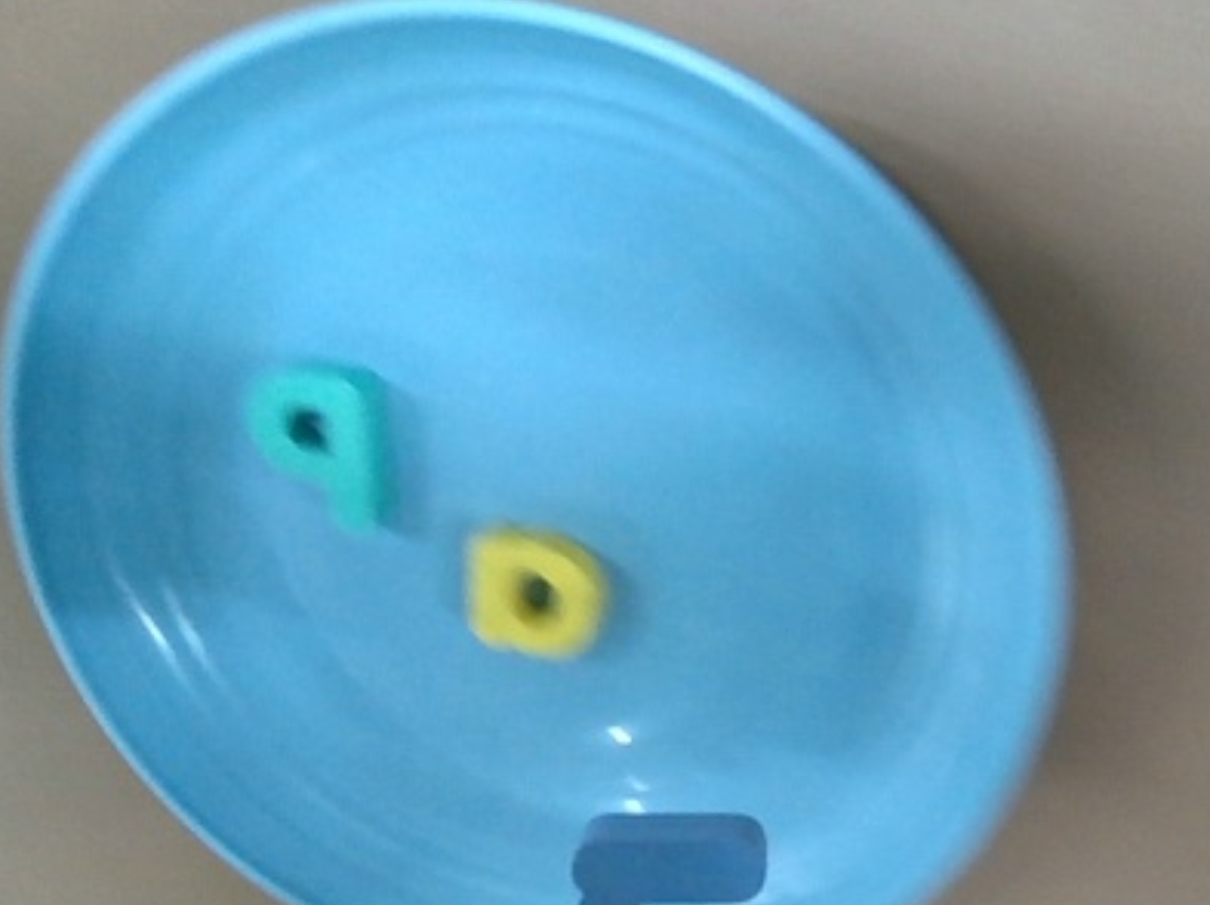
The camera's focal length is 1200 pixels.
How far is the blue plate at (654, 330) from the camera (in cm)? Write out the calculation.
Actual size ≈ 19.0 cm
Opposite edges: (18, 526), (1042, 441)
Size in the image = √((1042 − 18)² + (526 − 441)²) = 1028 px
Distance from the camera = focal length × actual size / size in the image = 1200 × 19.0 / 1028 = 22.2 cm
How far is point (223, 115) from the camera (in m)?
0.197
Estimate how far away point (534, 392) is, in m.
0.224
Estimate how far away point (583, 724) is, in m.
0.251
